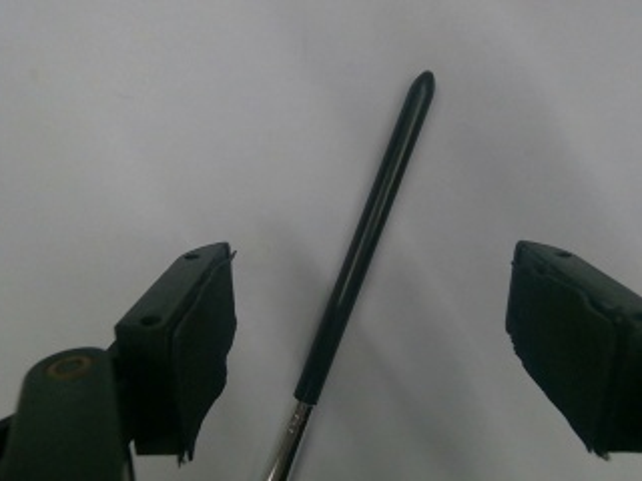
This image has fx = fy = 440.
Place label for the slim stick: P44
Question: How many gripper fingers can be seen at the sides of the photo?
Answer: There are two gripper fingers, one on each side.

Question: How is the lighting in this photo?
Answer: The lighting is dim and soft, giving the pale surface a greyish look.

Question: What's the distance from my viewpoint to the slim black pen @ x=364, y=241? Use a full sentence.
Answer: The depth of the slim black pen @ x=364, y=241 is 5.1 in.

Question: Could you estimate how far the point at x=556, y=411 is from the camera? Use a full sentence.
Answer: The estimated depth of the point at x=556, y=411 from the camera is 5.4 in.

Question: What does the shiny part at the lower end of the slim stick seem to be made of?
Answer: Silvery metal

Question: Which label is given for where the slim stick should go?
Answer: P44

Question: Along the viewing direction, how far away is the point at x=568, y=397? Use a full sentence.
Answer: The camera is separated from the point at x=568, y=397 by 3.0 in.

Question: Straight-line distance, the slim black pen @ x=364, y=241 to the point at x=376, y=359? Use a full sentence.
Answer: The straight-line distance between the slim black pen @ x=364, y=241 and the point at x=376, y=359 is 1.5 in.

